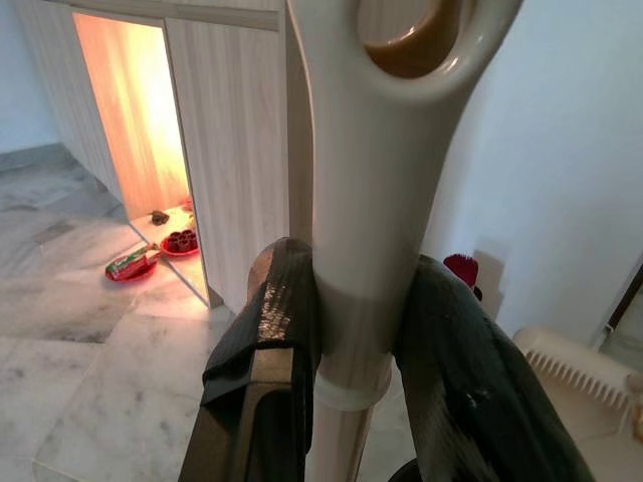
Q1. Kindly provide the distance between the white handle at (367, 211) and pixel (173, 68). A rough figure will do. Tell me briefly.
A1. They're about 94 centimetres apart.

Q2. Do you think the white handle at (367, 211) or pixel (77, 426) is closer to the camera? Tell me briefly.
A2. That's the white handle at (367, 211).

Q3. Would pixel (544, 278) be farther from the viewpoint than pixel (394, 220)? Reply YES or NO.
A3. YES

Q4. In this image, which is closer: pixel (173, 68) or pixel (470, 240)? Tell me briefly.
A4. Pixel (173, 68) is nearer the lens.

